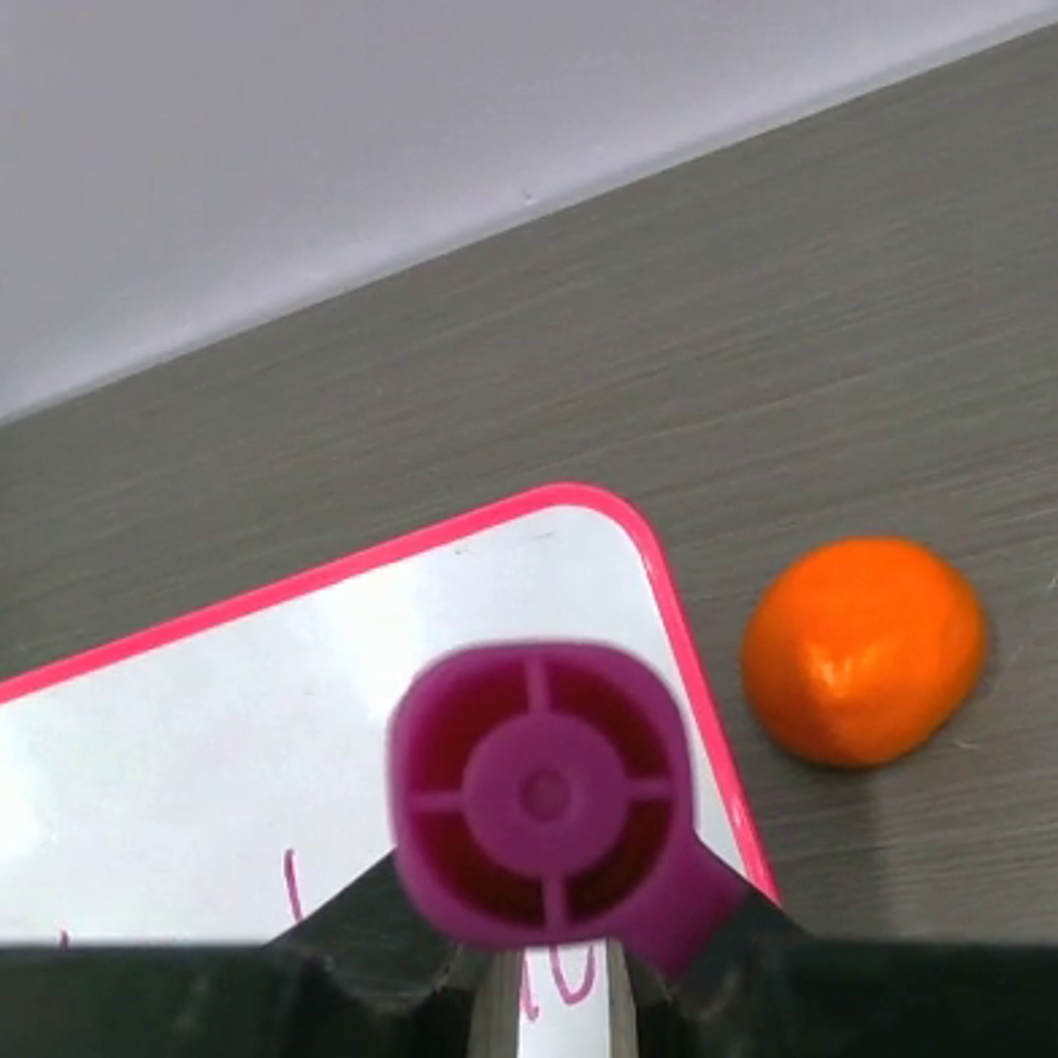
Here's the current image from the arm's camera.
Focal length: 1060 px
the orange fruit breadth (millimeters): 73
the whiteboard camera range (millimeters): 289
